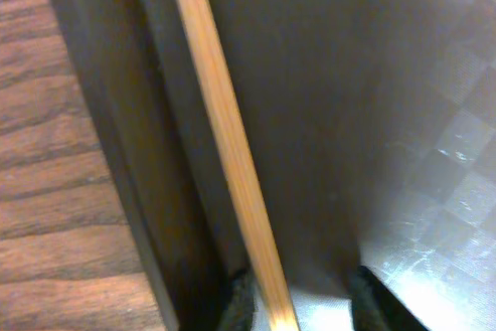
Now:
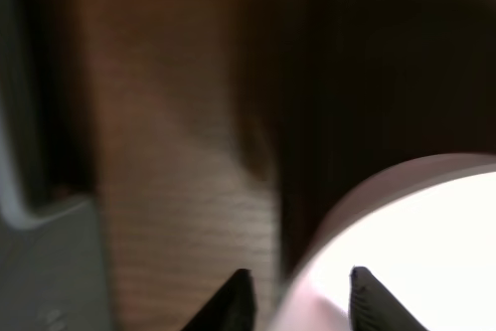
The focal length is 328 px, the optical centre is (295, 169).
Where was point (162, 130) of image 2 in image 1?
out of view
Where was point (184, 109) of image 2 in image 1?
out of view
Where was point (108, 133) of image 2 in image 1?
out of view
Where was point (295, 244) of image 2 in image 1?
out of view
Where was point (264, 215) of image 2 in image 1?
out of view
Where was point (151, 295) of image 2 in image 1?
out of view
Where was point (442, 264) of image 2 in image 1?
out of view
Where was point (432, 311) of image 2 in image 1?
out of view
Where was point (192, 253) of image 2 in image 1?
out of view
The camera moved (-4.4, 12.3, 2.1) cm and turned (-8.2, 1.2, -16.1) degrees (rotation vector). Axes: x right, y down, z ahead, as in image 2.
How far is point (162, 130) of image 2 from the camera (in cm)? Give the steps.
Match in image 1: out of view, so can't triangulate
Depth ~ 11.9 cm
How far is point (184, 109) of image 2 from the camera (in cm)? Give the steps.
Match in image 1: out of view, so can't triangulate
Depth ~ 11.6 cm
